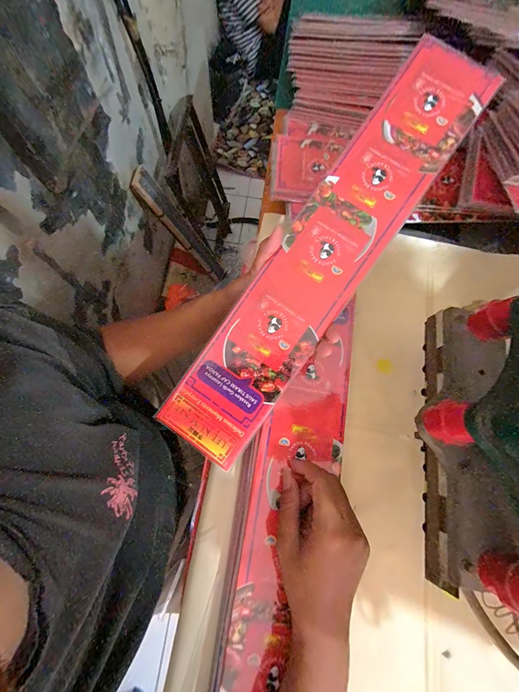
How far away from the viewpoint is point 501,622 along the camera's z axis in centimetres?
24.4

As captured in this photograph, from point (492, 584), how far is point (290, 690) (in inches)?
8.14

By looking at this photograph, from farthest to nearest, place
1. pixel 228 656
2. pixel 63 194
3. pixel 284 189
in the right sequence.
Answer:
pixel 63 194
pixel 284 189
pixel 228 656

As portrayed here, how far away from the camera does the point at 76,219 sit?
2.019 feet

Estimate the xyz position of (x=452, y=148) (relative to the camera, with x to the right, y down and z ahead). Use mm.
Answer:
(222, -227, 330)

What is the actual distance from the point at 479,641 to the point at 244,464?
32.0 centimetres

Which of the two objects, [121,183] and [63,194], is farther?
[121,183]

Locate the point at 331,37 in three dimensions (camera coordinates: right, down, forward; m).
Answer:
(0.139, -0.601, 0.550)

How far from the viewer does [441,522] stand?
263 millimetres

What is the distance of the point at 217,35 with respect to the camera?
147.9cm

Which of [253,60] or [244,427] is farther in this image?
[253,60]

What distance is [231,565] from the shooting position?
0.31 m

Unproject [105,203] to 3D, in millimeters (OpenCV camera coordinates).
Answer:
(-407, -374, 714)

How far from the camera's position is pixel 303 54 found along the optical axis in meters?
0.54

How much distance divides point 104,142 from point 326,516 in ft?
2.93

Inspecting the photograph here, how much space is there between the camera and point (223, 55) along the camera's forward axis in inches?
58.23

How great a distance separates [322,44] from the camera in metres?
0.54

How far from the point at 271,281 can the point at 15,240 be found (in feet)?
1.56

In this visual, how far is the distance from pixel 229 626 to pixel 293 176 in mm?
588

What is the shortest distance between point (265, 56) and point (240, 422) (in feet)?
6.63

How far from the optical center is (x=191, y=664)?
29.1 cm

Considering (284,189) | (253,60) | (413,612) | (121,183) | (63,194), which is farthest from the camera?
(253,60)

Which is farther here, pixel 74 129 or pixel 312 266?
pixel 74 129
